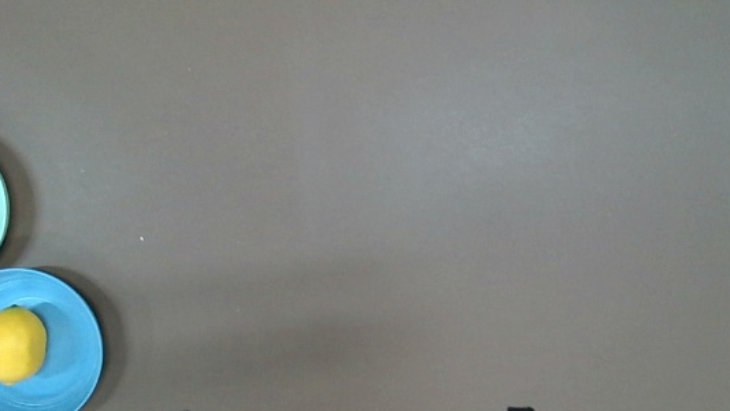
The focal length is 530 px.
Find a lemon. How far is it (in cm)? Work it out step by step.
Location: (15, 336)
Endpoints: (13, 307), (13, 384)
Apparent size = 384 - 307 = 77 px
Physical size ≈ 8.7 cm
Depth = focal length * physical size / apparent size = 530 * 8.7 / 77 = 59.9 cm
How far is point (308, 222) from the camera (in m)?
0.634
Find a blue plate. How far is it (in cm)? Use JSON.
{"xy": [40, 402], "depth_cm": 64.4}
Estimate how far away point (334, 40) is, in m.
0.619
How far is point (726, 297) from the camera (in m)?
0.627
